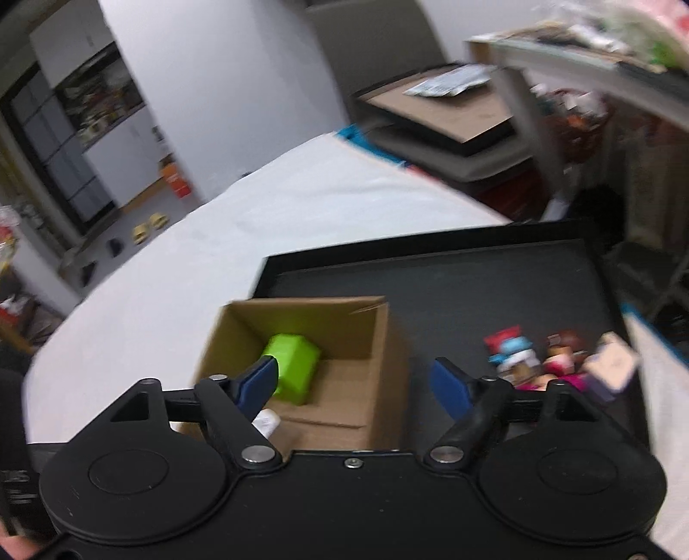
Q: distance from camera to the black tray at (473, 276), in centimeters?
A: 33.9 cm
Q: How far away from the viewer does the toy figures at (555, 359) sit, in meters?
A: 0.237 m
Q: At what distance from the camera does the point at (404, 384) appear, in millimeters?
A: 253 mm
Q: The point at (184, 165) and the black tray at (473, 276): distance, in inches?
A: 60.2 in
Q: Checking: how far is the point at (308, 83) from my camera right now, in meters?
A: 1.417 m
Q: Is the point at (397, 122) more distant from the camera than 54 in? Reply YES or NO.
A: NO
